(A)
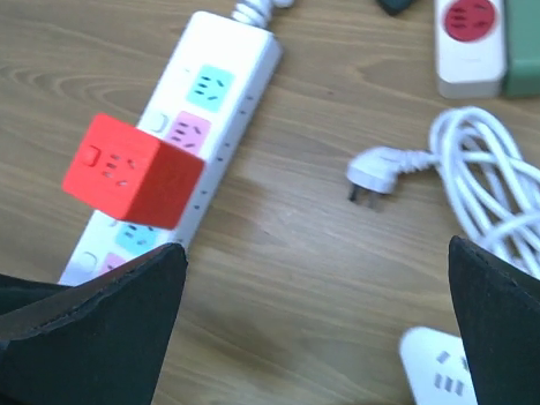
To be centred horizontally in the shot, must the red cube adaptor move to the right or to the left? right
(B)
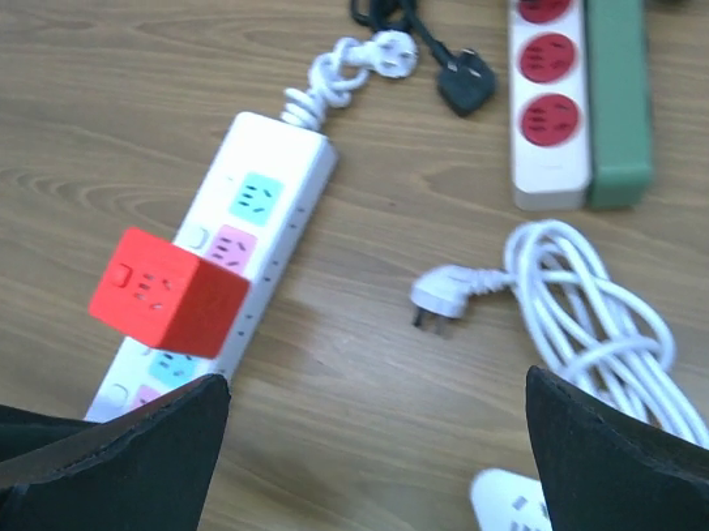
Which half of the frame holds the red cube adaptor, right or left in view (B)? left
